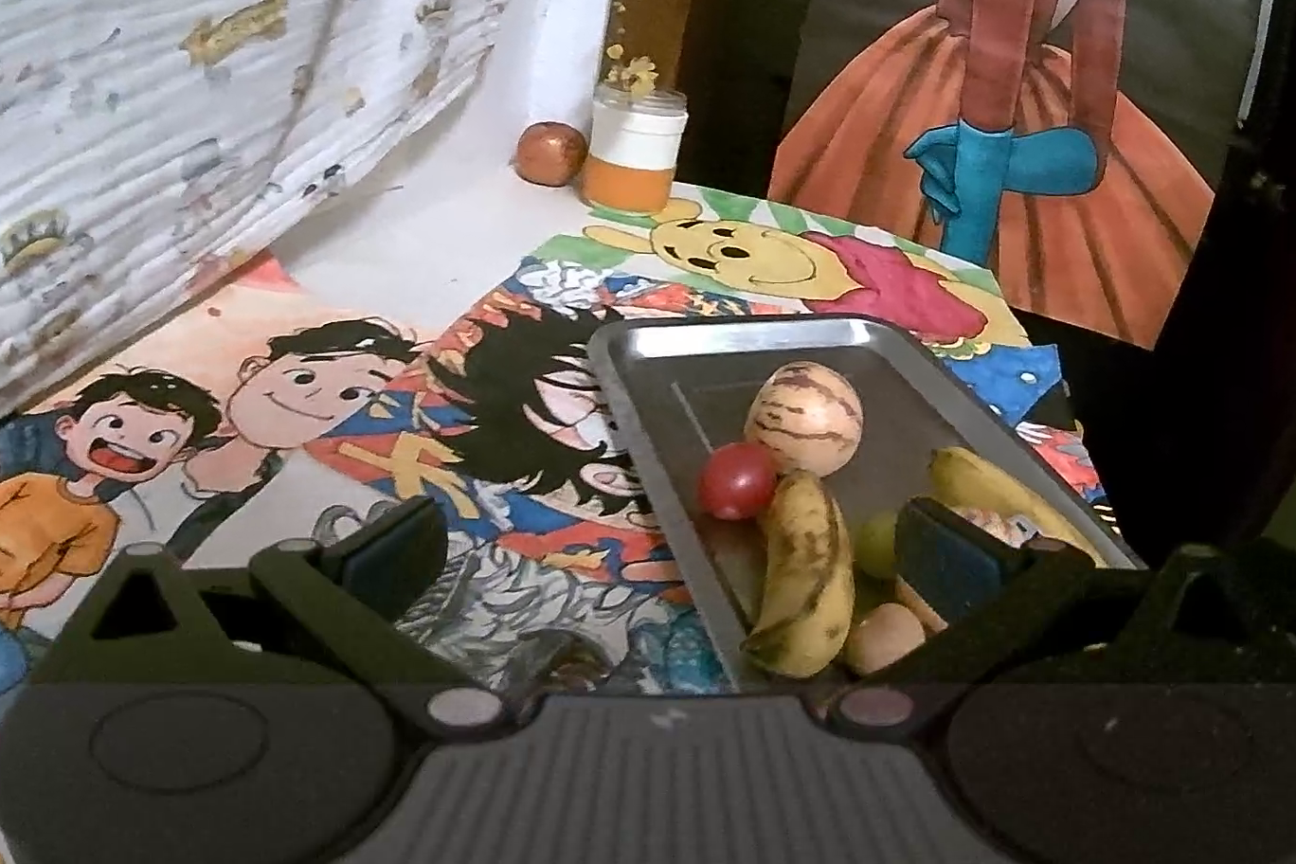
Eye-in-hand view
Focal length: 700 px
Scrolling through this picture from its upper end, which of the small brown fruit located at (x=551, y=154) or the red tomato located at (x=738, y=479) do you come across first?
the small brown fruit
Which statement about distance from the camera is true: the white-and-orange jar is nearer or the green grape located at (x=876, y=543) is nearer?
the green grape is nearer
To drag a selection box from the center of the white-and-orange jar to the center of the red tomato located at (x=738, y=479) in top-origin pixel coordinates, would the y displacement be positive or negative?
positive
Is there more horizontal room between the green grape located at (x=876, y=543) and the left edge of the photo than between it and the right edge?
yes
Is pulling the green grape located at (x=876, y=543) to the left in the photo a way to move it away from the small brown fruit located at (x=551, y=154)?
no
